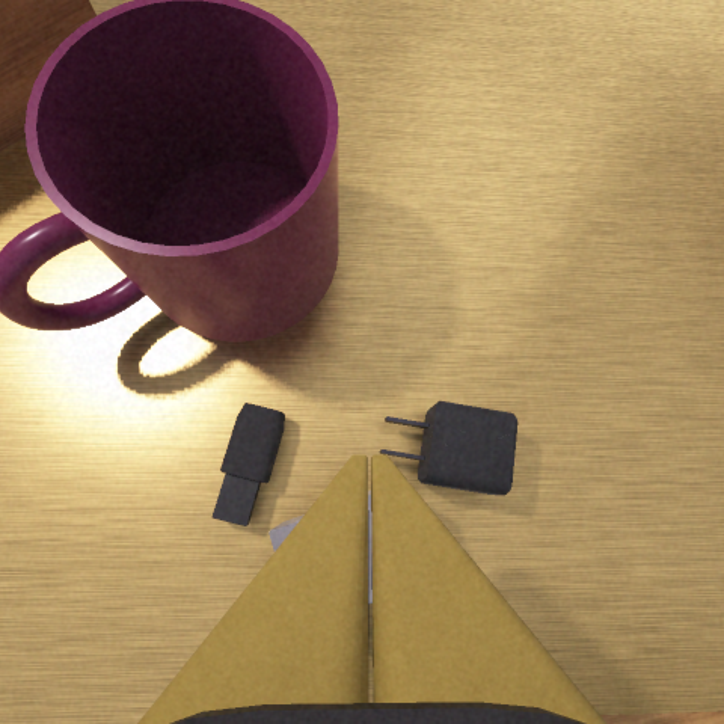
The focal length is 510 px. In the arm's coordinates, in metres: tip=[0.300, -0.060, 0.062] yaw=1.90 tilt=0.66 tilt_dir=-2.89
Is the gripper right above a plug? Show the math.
Plug: pixel (465, 448)
Going straight down, the gripper lands at: (357, 483)
Offset right in the image ≈ 0.039 m
Offset up in the image ≈ 0.012 m
Image right, in the arm's axes = (cos(yaw), sin(yaw)) = (cos(1.90), sin(1.90)) = (-0.323, 0.946)
Image up, in the arm's axes = (-sin(yaw), cos(yaw)) = (-0.946, -0.323)
Move = offset right × image right + offset up × image up = 0.039 × (-0.323, 0.946) + 0.012 × (-0.946, -0.323) = (-0.024, 0.033) m
Target = tip + move = (0.300, -0.060) + (-0.024, 0.033) = (0.276, -0.027) m
Distance to move = √((-0.024)² + 0.033²) = 0.041 m
Lined up (within 0.02 m)? 0.041 ≥ 0.02, so no
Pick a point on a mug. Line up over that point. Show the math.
Mug: pixel (183, 169)
Going straight down, the gripper lands at: (357, 483)
Offset right in the image ≈ -0.077 m
Offset up in the image ≈ 0.135 m
Image right, in the arm's axes = (cos(yaw), sin(yaw)) = (cos(1.90), sin(1.90)) = (-0.323, 0.946)
Image up, in the arm's axes = (-sin(yaw), cos(yaw)) = (-0.946, -0.323)
Move = offset right × image right + offset up × image up = -0.077 × (-0.323, 0.946) + 0.135 × (-0.946, -0.323) = (-0.103, -0.116) m
Target = tip + move = (0.300, -0.060) + (-0.103, -0.116) = (0.197, -0.176) m
Distance to move = √((-0.103)² + (-0.116)²) = 0.155 m
Lined up already (within 0.02 m)? 0.155 ≥ 0.02, so no
